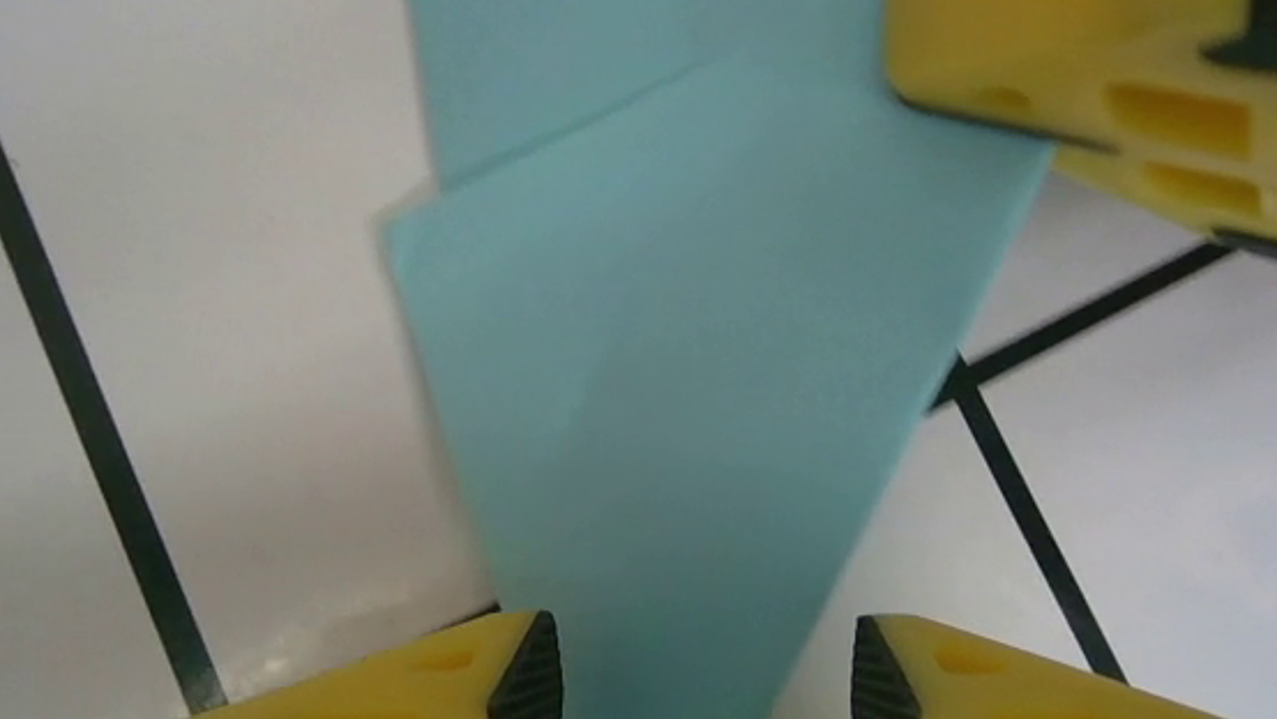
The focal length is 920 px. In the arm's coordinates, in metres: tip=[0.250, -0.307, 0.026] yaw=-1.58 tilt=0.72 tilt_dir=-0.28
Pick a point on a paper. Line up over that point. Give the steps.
Paper: pixel (699, 273)
Going straight down, the gripper lands at: (671, 636)
Offset right in the picture: about 0.004 m
Offset up in the picture: about 0.046 m
Picture right, in the arm's axes = (cos(yaw), sin(yaw)) = (cos(-1.58), sin(-1.58)) = (-0.009, -1.000)
Picture up, in the arm's axes = (-sin(yaw), cos(yaw)) = (1.000, -0.009)
Move = offset right * picture right + offset up * picture up = 0.004 * (-0.009, -1.000) + 0.046 * (1.000, -0.009) = (0.046, -0.004) m
New position = tip + move = (0.250, -0.307) + (0.046, -0.004) = (0.296, -0.311) m
Length of the move = sqrt(0.046^2 + (-0.004)^2) = 0.046 m
Lined up already (within 0.02 m)? 0.046 >= 0.02, so no
